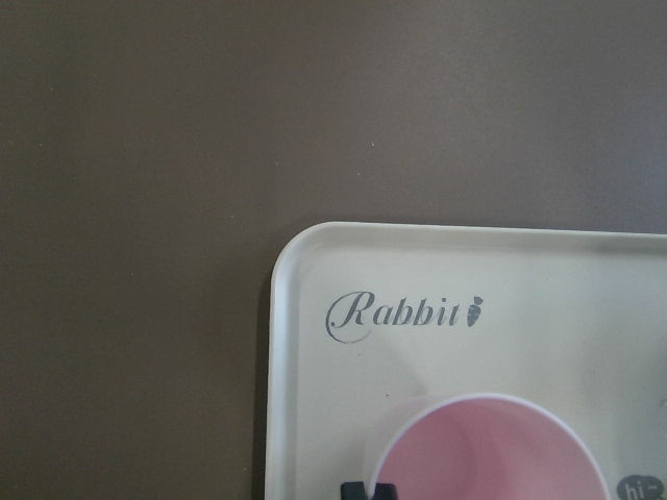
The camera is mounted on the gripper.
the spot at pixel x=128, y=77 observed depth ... 267 millimetres
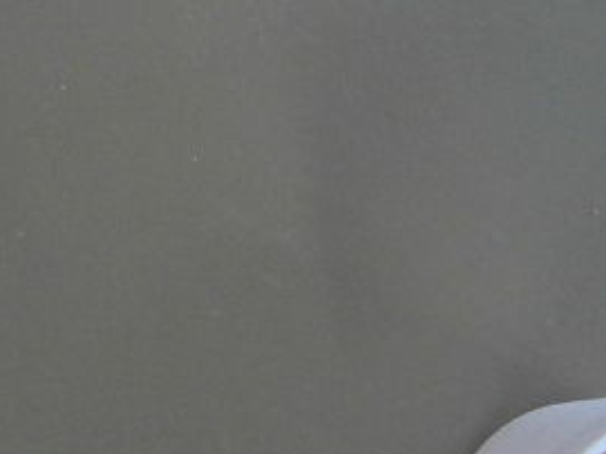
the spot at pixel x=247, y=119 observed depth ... 228 millimetres
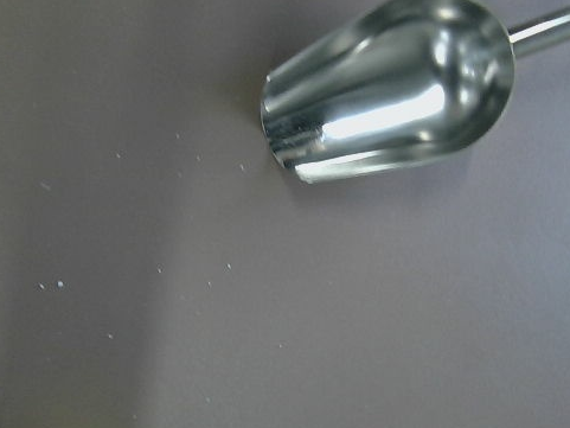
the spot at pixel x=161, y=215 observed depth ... 343 millimetres
